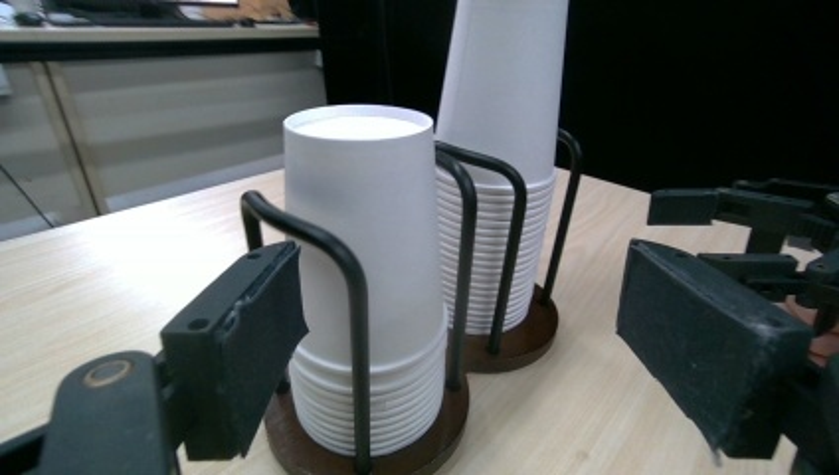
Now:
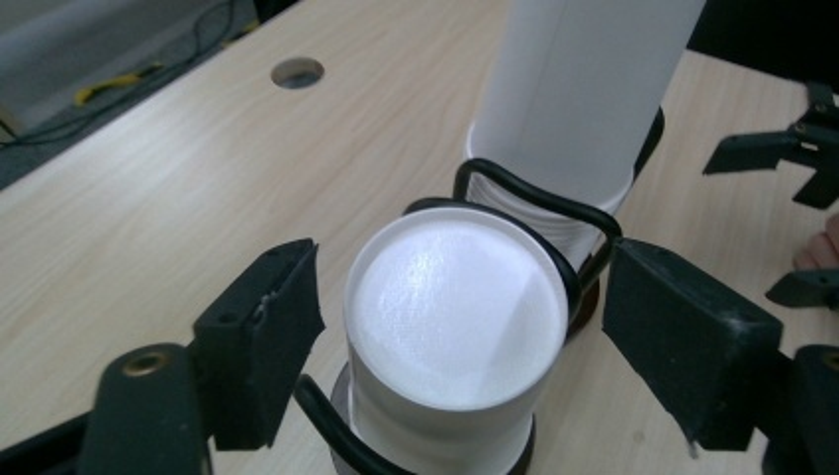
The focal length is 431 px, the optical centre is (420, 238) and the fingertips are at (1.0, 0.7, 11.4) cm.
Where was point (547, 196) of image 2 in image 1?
[474, 154]
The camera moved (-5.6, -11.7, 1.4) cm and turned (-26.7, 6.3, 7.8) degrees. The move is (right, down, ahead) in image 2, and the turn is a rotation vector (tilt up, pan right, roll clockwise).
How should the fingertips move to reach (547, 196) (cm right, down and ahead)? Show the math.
In image 1: (474, 154)
Lens distortion: small
Corrected for the turn = (474, 154) rotated by (26.7, -6.3, -7.8) degrees = (402, -99)
Shift in y = -99 − 196 = -295 px
Pixels from centre = -99 − 238 = -337 px
Depth = (focal length × move down − pixels from centre × move ahead) ÷ shift = (431 × (-11.7) − (-337) × 1.4) ÷ (-295) = (-5042.7 − (-471.8)) ÷ (-295) = -4570.9 ÷ (-295) = 15.5 cm
Right of the camera = (x − centre x) × depth ÷ focal length = (547 − 420) × 15.5 ÷ 431 = 4.6 cm
Down from the camera = (y − centre y) × depth ÷ focal length = (196 − 238) × 15.5 ÷ 431 = -1.5 cm
Offset = (right, down, depth) − fingertips = (4.6, -1.5, 15.5) − (1.0, 0.7, 11.4) = (3.6, -2.2, 4.1) cm
Would the fingertips close on that exact spot? no
